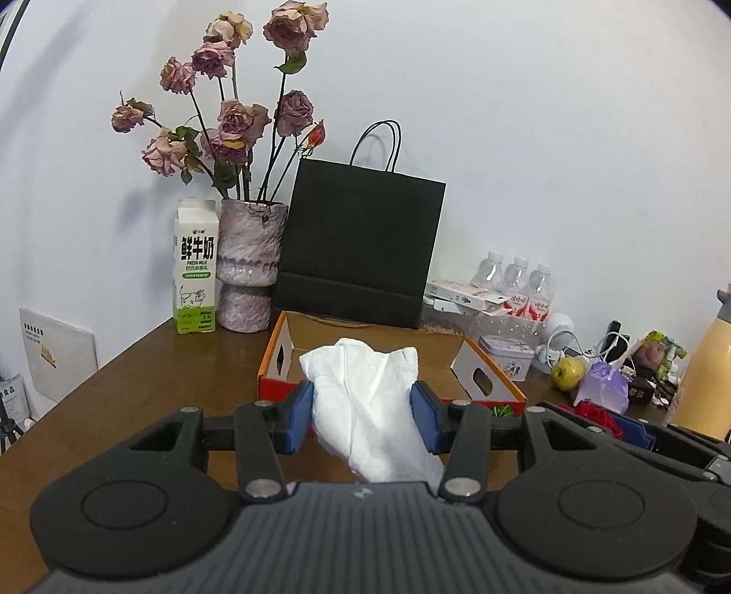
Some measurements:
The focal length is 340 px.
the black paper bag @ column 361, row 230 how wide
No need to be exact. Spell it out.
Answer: twenty-five centimetres
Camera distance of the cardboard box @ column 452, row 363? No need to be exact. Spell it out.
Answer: sixty-one centimetres
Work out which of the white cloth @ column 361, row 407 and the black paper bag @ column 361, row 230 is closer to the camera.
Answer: the white cloth
